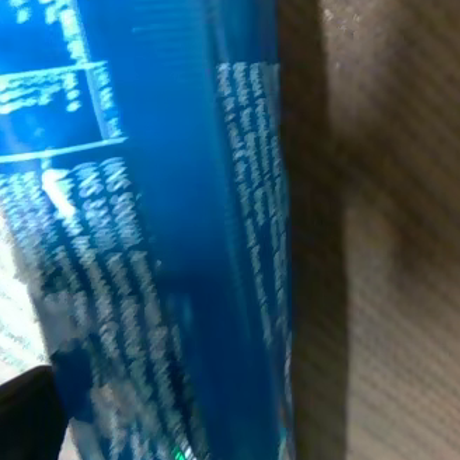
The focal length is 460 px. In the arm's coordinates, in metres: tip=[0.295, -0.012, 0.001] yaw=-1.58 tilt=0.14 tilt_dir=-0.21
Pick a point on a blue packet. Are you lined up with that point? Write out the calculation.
Blue packet: pixel (111, 72)
Going straight down, the gripper lands at: (267, 356)
Gap right in the picture ≈ -0.018 m
Gap up in the picture ≈ 0.062 m
Picture right, in the arm's axes = (cos(yaw), sin(yaw)) = (cos(-1.58), sin(-1.58)) = (-0.009, -1.000)
Picture up, in the arm's axes = (-sin(yaw), cos(yaw)) = (1.000, -0.009)
Move = gap right * picture right + gap up * picture up = -0.018 * (-0.009, -1.000) + 0.062 * (1.000, -0.009) = (0.062, 0.017) m
Goal = tip + move = (0.295, -0.012) + (0.062, 0.017) = (0.357, 0.005) m
Distance to move = sqrt(0.062^2 + 0.017^2) = 0.064 m
Lined up (within 0.02 m)? 0.064 >= 0.02, so no
